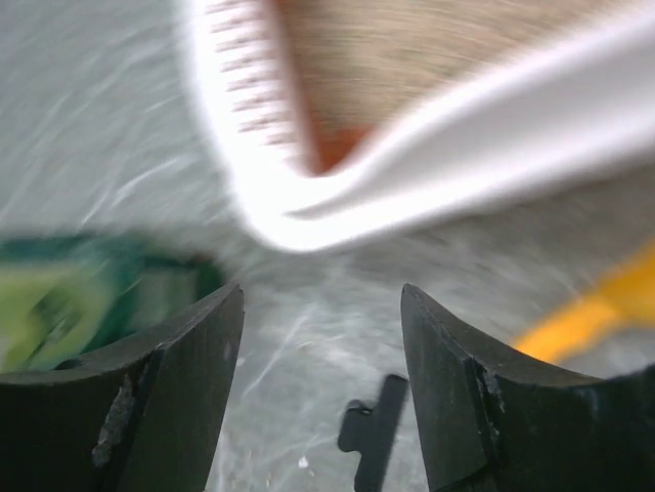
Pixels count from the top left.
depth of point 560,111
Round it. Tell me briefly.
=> The z-distance from the camera to point 560,111 is 7 inches.
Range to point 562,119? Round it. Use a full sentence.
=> As far as I can tell, point 562,119 is 7 inches from the camera.
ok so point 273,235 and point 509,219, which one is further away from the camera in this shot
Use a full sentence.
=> Given point 273,235 and point 509,219, the farther one from the lens is point 509,219.
